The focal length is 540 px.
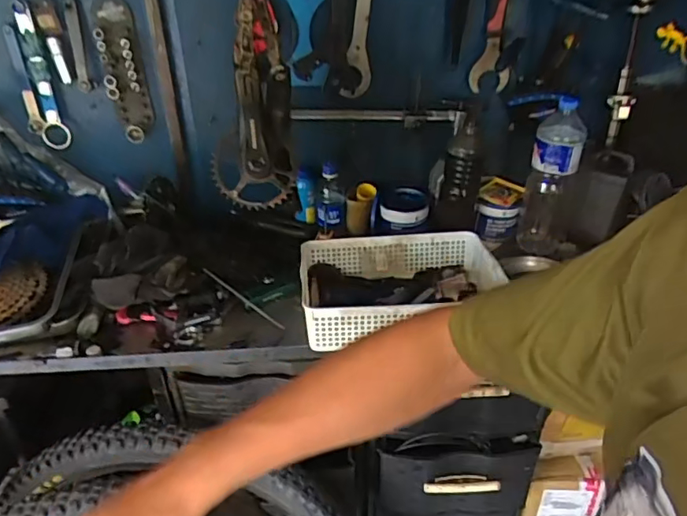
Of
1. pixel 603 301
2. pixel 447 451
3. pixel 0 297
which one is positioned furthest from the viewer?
pixel 447 451

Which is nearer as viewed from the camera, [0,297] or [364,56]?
[0,297]

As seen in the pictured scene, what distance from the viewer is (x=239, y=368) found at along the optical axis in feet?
2.87

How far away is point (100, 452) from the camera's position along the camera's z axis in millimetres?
878

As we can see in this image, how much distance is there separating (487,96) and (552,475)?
2.596 feet

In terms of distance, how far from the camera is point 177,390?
35.58 inches

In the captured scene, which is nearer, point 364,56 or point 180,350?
point 180,350

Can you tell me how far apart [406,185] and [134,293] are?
0.59 m

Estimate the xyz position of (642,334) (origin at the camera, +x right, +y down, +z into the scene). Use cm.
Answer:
(15.1, 3.9, 27.7)

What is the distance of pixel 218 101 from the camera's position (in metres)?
1.04

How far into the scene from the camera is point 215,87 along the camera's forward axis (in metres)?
1.03

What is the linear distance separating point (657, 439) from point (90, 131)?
1.09 meters

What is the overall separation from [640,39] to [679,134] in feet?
0.68

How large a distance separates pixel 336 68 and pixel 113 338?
0.64 metres

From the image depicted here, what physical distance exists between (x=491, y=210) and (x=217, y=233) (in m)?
0.56

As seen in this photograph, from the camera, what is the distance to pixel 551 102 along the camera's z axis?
42.45 inches

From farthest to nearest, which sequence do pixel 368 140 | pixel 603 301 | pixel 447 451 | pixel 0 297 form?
pixel 368 140, pixel 447 451, pixel 0 297, pixel 603 301

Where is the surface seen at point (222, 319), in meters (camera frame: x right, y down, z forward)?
(-0.214, 0.109, 0.942)

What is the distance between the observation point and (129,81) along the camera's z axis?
1010 millimetres

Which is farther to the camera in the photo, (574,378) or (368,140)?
(368,140)

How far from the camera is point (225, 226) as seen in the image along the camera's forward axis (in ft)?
3.65

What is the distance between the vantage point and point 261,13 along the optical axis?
29.49 inches

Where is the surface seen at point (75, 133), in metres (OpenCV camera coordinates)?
(-0.540, -0.249, 1.065)
